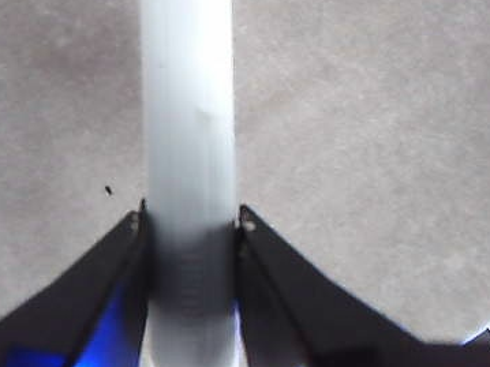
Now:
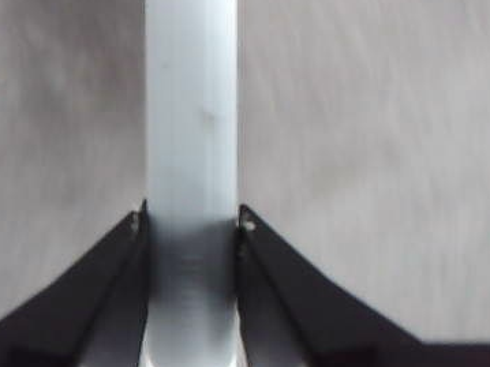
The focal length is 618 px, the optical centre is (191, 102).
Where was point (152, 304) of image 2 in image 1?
moved
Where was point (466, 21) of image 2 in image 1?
out of view
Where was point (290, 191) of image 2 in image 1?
[254, 111]
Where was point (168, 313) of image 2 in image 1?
moved
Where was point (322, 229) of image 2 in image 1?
[283, 138]
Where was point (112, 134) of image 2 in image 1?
[109, 78]
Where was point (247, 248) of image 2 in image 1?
on the gripper
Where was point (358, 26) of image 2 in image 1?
out of view
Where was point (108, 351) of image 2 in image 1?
on the gripper
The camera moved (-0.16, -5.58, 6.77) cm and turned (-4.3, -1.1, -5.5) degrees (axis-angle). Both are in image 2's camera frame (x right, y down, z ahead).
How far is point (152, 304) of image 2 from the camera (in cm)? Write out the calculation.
Match in image 1: it moved, so can't triangulate
Estimated depth ≈ 12.0 cm
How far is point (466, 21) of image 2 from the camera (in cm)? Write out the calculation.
Match in image 1: out of view, so can't triangulate
Estimated depth ≈ 29.4 cm
